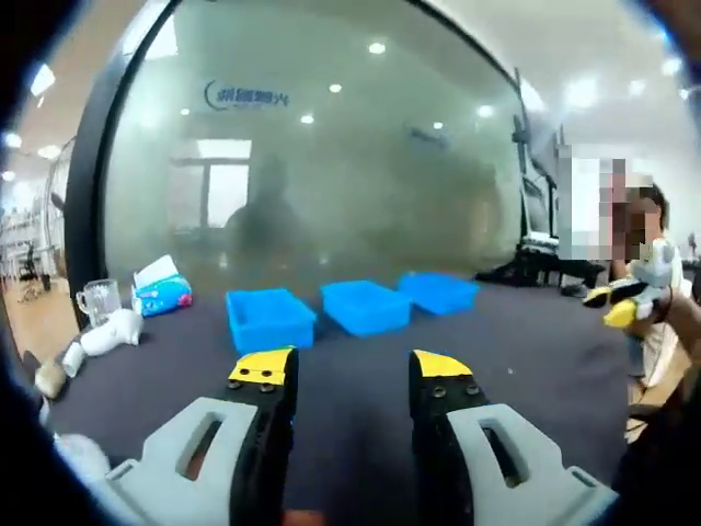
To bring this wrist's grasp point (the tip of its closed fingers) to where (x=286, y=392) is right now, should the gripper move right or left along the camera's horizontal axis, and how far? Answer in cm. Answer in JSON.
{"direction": "left", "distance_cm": 2.4}

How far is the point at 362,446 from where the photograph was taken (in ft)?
0.473

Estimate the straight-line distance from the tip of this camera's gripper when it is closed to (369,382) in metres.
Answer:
0.152

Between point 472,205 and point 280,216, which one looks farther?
point 472,205

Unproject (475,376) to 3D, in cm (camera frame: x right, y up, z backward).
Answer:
(14.6, -15.0, -23.3)

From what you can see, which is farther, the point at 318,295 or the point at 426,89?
the point at 426,89

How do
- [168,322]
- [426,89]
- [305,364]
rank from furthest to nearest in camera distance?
[426,89], [168,322], [305,364]

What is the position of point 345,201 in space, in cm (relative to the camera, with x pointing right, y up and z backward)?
(-3.5, 15.1, -64.2)

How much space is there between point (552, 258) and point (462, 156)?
57.3cm

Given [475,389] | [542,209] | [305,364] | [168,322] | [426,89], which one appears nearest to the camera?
[475,389]

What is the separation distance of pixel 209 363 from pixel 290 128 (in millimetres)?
561

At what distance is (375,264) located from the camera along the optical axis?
28.36 inches

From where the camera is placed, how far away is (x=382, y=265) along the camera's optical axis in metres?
0.736

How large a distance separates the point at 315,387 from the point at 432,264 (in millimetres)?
713

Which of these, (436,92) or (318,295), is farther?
(436,92)

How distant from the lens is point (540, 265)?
618 millimetres

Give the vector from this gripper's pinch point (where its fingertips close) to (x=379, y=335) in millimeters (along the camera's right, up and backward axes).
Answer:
(38, -82, -241)

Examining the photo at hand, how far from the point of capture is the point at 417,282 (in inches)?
22.51

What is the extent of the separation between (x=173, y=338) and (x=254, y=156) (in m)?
0.446

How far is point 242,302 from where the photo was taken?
38.9 centimetres

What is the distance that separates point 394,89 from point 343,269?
655 mm

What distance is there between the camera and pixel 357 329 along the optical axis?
358 mm

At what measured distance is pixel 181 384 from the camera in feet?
0.592

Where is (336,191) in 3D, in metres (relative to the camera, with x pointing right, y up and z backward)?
(-0.059, 0.175, -0.624)

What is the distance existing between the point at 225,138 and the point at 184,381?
0.525 m

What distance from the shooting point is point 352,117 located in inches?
24.18

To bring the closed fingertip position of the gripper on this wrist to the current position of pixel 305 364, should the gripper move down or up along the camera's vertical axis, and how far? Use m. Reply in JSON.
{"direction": "down", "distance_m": 0.092}
